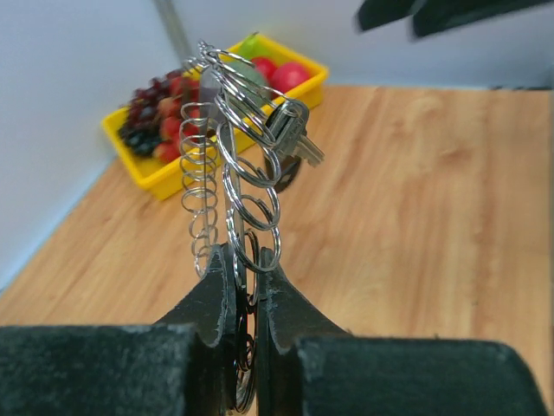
The point at column 139, row 159 appears at a camera distance of 67.6 cm.
Along the optical axis, the point at column 288, row 52 lies beyond the point at column 22, row 78 by 14.8 cm.
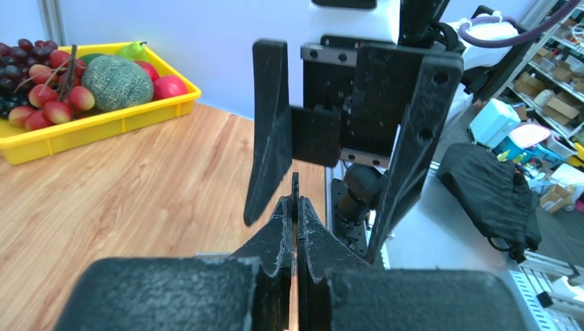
The point at column 196, row 230 appears at a camera distance of 49.3 cm.
Along the optical axis, the point at column 264, row 149 lies beyond the point at column 134, row 296 by 16.7 cm.
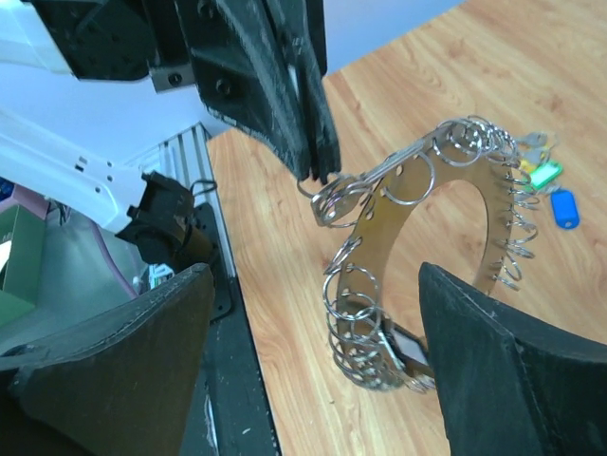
The point at column 521, row 152 appears at a camera distance of 47.7 cm.
Along the optical axis, the point at column 69, row 261 lies beyond the point at column 461, row 352 by 58.4 cm.
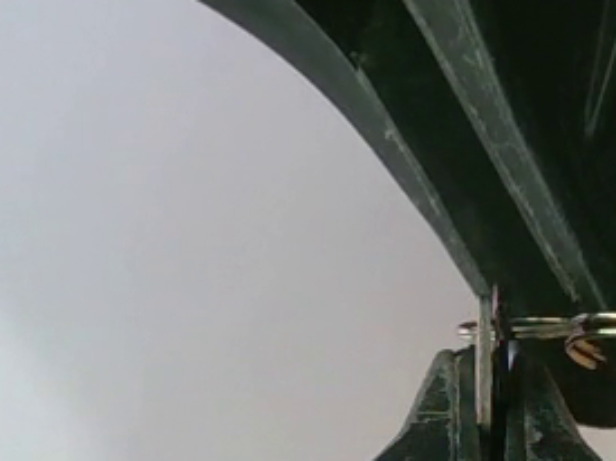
The point at column 509, row 108 appears at a camera distance of 12.8 cm.
Along the optical axis, the point at column 442, row 294 lies beyond the point at column 614, row 151 by 70.1 cm.
